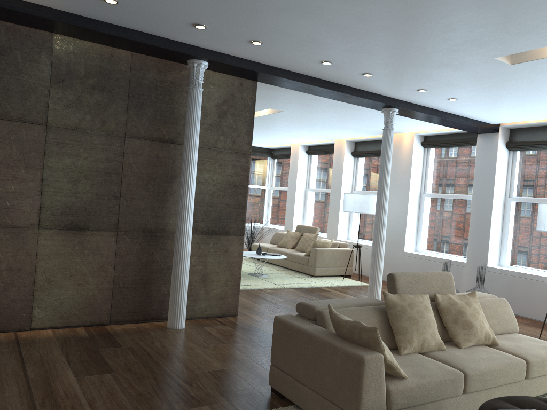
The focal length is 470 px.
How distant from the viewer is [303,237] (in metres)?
10.5

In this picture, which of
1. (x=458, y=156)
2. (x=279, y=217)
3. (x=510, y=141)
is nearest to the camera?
(x=510, y=141)

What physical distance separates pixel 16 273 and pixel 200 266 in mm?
1895

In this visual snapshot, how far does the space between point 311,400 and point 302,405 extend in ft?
0.38

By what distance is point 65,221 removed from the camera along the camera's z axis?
473cm

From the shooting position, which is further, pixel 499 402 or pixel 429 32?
pixel 429 32

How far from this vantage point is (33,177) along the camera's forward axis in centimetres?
456

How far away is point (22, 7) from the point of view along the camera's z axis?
160 inches

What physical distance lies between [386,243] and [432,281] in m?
5.63

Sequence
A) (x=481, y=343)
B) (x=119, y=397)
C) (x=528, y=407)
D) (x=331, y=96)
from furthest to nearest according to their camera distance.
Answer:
1. (x=331, y=96)
2. (x=481, y=343)
3. (x=119, y=397)
4. (x=528, y=407)

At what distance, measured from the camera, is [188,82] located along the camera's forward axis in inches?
210

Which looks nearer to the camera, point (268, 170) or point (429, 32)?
point (429, 32)

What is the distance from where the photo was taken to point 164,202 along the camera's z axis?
207 inches

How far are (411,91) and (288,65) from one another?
1740 millimetres

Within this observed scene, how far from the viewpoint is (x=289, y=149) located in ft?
44.3

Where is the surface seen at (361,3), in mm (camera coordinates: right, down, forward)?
(659, -1513, 3554)

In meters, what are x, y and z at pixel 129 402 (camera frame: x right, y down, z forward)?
(-0.99, 1.36, 3.26)

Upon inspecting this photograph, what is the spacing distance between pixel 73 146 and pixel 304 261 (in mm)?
5803

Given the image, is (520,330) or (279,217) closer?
(520,330)

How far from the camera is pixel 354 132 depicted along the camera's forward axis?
969 centimetres

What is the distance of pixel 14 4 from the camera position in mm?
4027

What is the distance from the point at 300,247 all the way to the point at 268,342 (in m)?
5.57

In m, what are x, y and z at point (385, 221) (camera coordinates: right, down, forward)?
(1.58, 0.24, 6.69)
